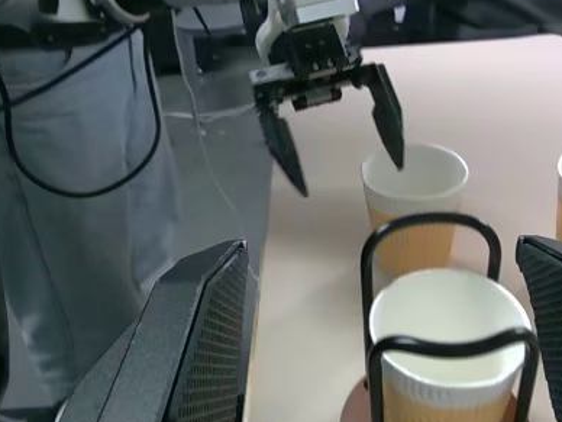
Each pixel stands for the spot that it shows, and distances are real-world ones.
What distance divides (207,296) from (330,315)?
320 millimetres

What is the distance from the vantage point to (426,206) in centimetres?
37.5

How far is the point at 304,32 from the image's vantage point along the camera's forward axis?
0.371 meters

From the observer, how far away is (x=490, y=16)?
1081 millimetres

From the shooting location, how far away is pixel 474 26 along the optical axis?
1.103 meters

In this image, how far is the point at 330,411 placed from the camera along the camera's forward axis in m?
0.328

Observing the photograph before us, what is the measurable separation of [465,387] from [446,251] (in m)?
0.173

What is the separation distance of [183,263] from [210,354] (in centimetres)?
1.7

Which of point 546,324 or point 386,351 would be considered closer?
point 546,324

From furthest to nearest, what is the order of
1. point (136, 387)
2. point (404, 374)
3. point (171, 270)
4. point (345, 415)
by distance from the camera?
point (345, 415) → point (404, 374) → point (171, 270) → point (136, 387)

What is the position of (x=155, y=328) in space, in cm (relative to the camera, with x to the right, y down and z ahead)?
(-1.6, 1.5, 7.4)

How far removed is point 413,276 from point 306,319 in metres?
0.133

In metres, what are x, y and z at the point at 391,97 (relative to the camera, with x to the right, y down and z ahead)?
(0.078, -0.079, 0.394)

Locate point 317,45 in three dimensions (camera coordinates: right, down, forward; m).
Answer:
(0.025, -0.109, 0.374)

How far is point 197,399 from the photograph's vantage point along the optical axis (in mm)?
72

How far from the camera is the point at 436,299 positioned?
0.872 ft

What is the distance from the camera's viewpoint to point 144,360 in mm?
70

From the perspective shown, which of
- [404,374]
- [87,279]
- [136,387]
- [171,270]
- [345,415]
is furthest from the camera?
[87,279]

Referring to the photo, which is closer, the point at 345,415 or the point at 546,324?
the point at 546,324

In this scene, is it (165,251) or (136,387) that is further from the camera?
(165,251)

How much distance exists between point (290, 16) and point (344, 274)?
186 millimetres

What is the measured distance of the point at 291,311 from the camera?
1.309 ft

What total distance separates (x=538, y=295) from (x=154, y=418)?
67mm
